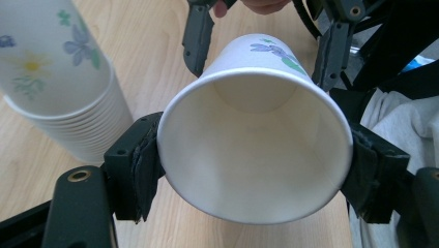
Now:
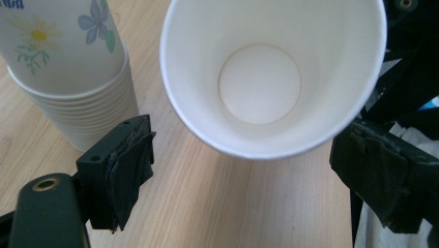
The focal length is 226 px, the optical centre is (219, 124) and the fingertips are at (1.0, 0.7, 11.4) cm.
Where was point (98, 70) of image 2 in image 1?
[89, 87]
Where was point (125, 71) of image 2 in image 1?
[113, 82]
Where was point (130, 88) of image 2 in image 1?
[121, 97]
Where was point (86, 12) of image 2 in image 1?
[70, 39]
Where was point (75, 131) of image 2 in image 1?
[76, 145]
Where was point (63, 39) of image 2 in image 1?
[53, 66]
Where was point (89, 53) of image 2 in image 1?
[78, 73]
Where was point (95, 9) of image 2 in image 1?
[77, 34]
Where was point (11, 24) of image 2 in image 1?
[6, 60]
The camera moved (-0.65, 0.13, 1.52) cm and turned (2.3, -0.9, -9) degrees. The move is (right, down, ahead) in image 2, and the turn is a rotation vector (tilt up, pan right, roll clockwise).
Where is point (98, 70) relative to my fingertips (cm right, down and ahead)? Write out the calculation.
In image 1: (89, 87)
Lens distortion: small
Without the rotation = (89, 87) rotated by (-2.3, 0.9, 9) degrees = (101, 77)
Shift in y = 77 - 70 = 7 px, too small to triangulate
Depth ≈ 14.0 cm
Right of the camera = (x - centre x) * depth / focal length = (98 - 219) * 14.0 / 226 = -7.5 cm
Down from the camera = (y - centre y) * depth / focal length = (70 - 124) * 14.0 / 226 = -3.3 cm
From the fingertips = (right, down, depth) - fingertips = (-7.5, -3.3, 14.0) - (1.0, 0.7, 11.4) = (-8.5, -4.0, 2.6) cm
Would the fingertips close on that exact spot? no
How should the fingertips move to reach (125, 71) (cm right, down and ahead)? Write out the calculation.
In image 1: (113, 82)
Lens distortion: small
Without the rotation = (113, 82) rotated by (-2.3, 0.9, 9) degrees = (125, 76)
Shift in y = 76 - 71 = 5 px, too small to triangulate
Depth ≈ 16.5 cm
Right of the camera = (x - centre x) * depth / focal length = (125 - 219) * 16.5 / 226 = -6.9 cm
Down from the camera = (y - centre y) * depth / focal length = (71 - 124) * 16.5 / 226 = -3.9 cm
From the fingertips = (right, down, depth) - fingertips = (-6.9, -3.9, 16.5) - (1.0, 0.7, 11.4) = (-7.9, -4.6, 5.1) cm
Would the fingertips close on that exact spot? no
